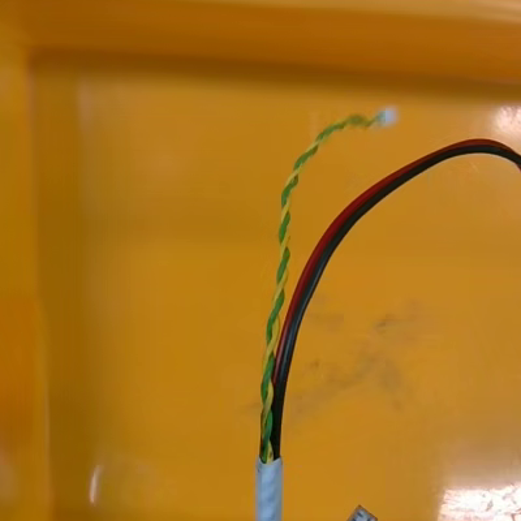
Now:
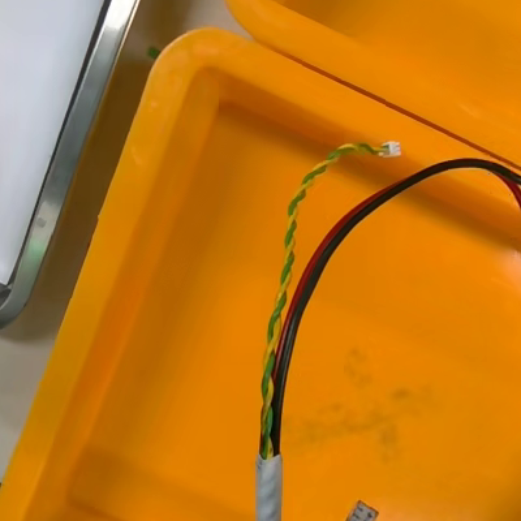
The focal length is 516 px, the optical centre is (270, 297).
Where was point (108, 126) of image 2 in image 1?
out of view
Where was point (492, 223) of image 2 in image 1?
[412, 67]
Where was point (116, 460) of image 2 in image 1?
[93, 512]
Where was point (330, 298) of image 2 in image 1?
[253, 239]
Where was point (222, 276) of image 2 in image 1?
[117, 261]
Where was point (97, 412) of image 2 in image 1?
[47, 467]
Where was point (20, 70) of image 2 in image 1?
out of view
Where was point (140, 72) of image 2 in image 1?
out of view
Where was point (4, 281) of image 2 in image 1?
out of view
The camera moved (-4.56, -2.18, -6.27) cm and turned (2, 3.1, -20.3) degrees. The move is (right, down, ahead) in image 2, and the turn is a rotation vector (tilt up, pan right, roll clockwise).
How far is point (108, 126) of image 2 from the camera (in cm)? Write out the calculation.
In image 1: out of view, so can't triangulate
Depth by eye ≈ 27.8 cm
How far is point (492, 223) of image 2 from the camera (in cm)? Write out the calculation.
In image 1: (412, 67)
Lens distortion: small
Without the rotation = (412, 67) rotated by (-2, -3.1, 20.3) degrees = (447, 148)
Shift in y = 148 − 223 = -75 px
Pixels from centre = 148 − 297 = -149 px
Depth = (focal length × move down − pixels from centre × move ahead) / shift = (516 × (-2.18) − (-149) × (-6.27)) / (-75) = (-1124.88 − 934.23) / (-75) = -2059.11 / (-75) = 27.5 cm
